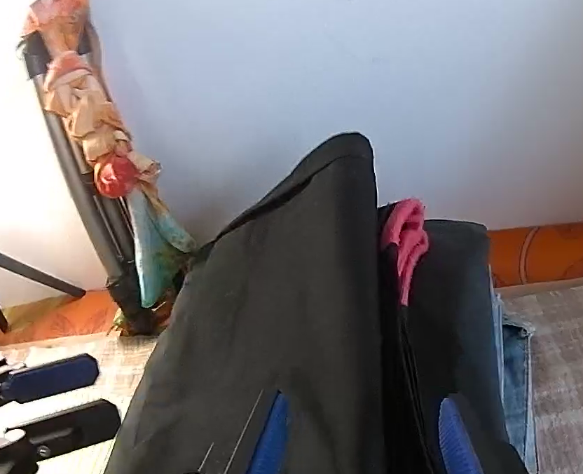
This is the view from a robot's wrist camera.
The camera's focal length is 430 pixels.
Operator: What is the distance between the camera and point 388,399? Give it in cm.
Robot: 14.9 cm
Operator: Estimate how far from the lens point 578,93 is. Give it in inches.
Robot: 11.6 in
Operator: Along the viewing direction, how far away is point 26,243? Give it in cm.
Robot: 47.9 cm
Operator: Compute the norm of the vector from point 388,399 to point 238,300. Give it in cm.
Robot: 13.0 cm
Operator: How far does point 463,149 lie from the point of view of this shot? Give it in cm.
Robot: 35.0 cm
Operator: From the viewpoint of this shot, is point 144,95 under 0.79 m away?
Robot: Yes
